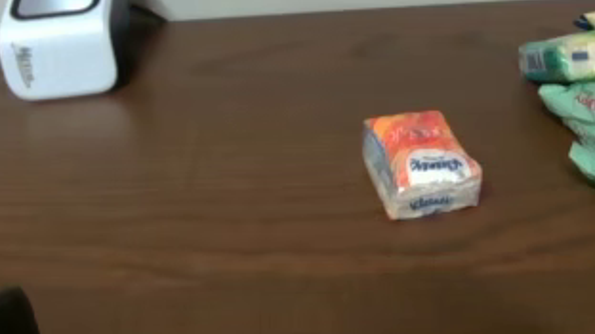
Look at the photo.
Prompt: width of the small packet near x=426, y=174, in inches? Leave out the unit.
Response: 2.4

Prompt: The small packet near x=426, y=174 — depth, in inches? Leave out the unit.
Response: 13.8

